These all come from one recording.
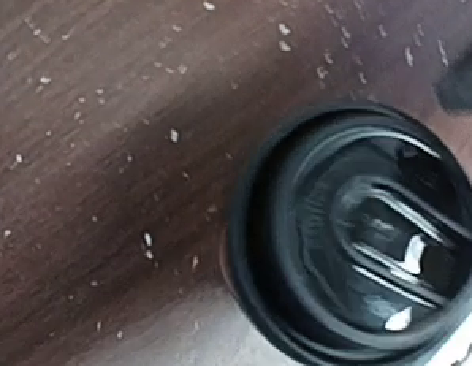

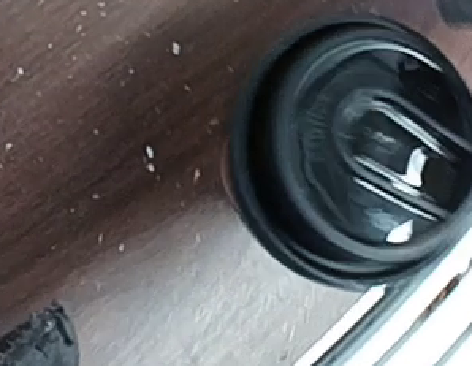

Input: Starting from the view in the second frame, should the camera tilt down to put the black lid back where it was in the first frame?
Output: No.
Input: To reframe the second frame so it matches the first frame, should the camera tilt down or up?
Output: Up.
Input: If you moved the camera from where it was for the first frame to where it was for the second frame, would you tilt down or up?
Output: Down.
